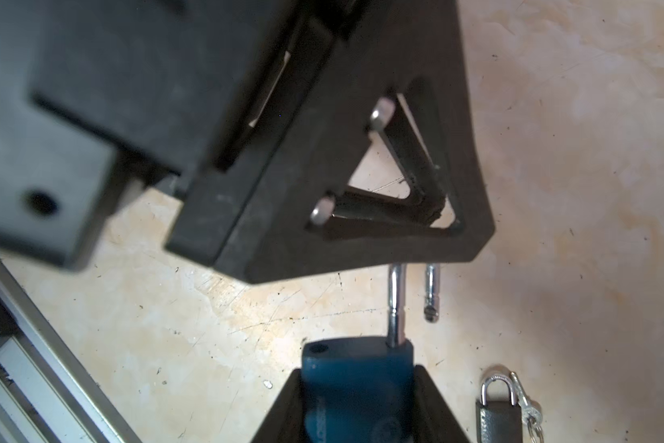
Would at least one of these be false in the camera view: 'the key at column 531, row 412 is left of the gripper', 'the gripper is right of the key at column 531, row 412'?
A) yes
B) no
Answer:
A
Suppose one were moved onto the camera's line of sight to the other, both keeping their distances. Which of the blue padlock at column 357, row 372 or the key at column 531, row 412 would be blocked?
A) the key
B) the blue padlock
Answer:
A
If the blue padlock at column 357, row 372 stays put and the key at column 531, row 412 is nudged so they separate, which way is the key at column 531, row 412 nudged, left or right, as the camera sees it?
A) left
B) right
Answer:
B
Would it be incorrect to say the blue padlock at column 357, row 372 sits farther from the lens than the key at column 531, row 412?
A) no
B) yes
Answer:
B
